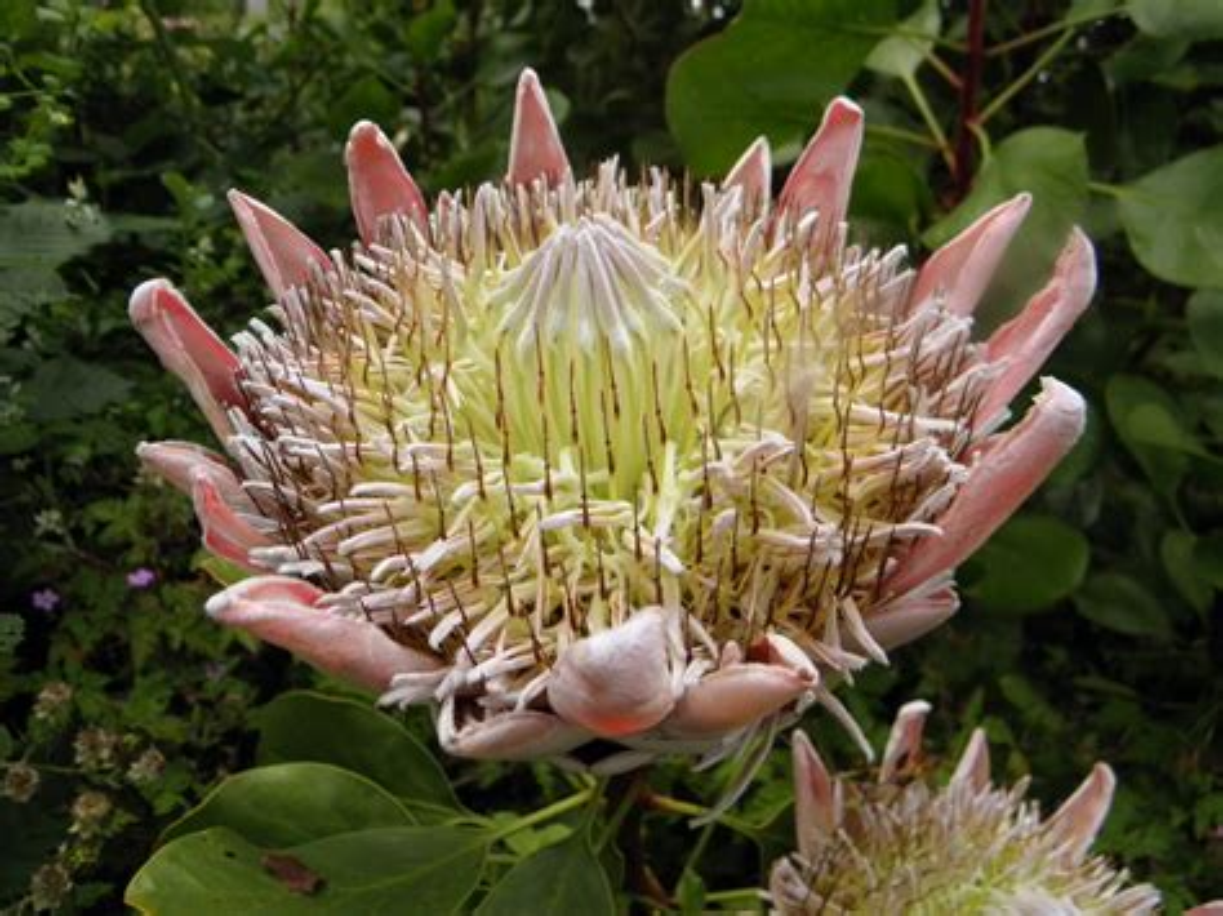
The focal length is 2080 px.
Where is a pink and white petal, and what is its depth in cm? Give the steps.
Location: (316, 630)
Opposite edges: (220, 592), (432, 669)
Size in the image = sqrt((432 - 220)^2 + (669 - 592)^2) = 226 px
Physical size: about 3.4 cm
Distance = focal length * physical size / size in the image = 2080 * 3.4 / 226 = 31.3 cm
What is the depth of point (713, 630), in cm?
32.6
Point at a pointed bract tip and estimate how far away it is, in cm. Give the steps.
Location: (826, 166)
Opposite edges: (821, 230), (850, 101)
Size in the image = sqrt((850 - 821)^2 + (230 - 101)^2) = 132 px
Physical size: about 2.4 cm
Distance = focal length * physical size / size in the image = 2080 * 2.4 / 132 = 37.8 cm
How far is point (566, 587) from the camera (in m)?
0.326
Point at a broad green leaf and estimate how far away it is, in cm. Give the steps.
Location: (292, 806)
Opposite edges: (166, 829), (396, 801)
Size in the image = sqrt((396 - 166)^2 + (829 - 801)^2) = 232 px
Physical size: about 4.2 cm
Distance = focal length * physical size / size in the image = 2080 * 4.2 / 232 = 37.7 cm
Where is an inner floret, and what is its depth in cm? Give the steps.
Location: (602, 427)
Opposite edges: (230, 442), (974, 416)
Size in the image = sqrt((974 - 230)^2 + (442 - 416)^2) = 744 px
Physical size: about 12.4 cm
Distance = focal length * physical size / size in the image = 2080 * 12.4 / 744 = 34.7 cm
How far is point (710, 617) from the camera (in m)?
0.326
